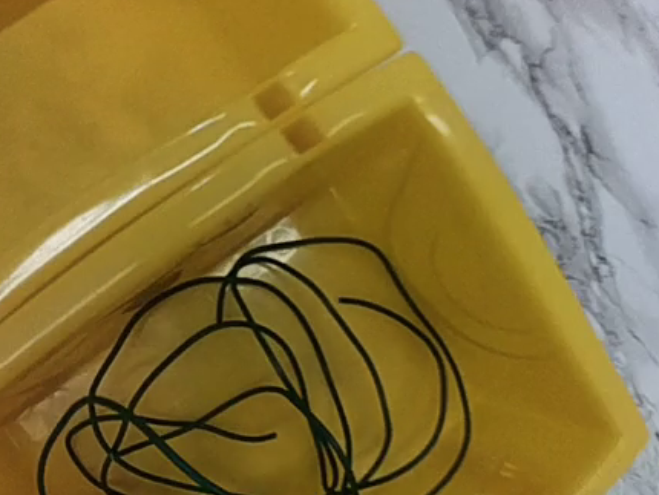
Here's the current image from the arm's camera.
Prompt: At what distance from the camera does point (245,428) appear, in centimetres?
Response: 16.7cm.

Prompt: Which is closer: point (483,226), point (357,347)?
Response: Point (483,226).

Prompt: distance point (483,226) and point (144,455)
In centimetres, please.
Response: 12.8cm.

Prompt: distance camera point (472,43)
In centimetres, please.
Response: 20.8cm.

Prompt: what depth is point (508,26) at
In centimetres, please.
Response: 21.4cm.

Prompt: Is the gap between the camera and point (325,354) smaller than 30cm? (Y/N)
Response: Y.

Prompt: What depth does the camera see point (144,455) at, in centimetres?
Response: 15.8cm.

